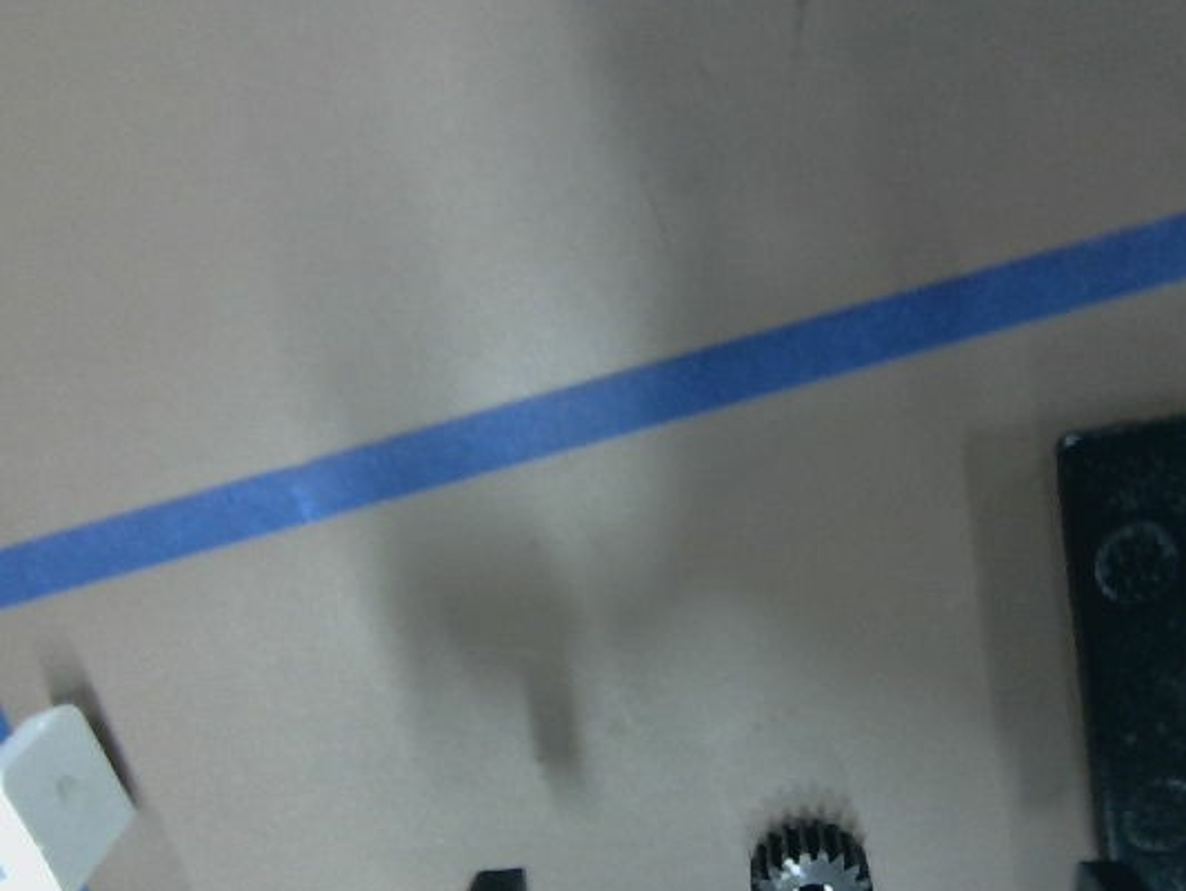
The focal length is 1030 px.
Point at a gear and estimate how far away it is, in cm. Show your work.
Position in the image: (811, 887)
Endpoints: (751, 888), (871, 888)
Size in the image = 871 − 751 = 120 px
Real size ≈ 2.1 cm
Depth = focal length × real size ÷ size in the image = 1030 × 2.1 ÷ 120 = 18.0 cm
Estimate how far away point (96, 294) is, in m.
0.165
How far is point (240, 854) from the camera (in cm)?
18.9
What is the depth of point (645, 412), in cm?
16.9
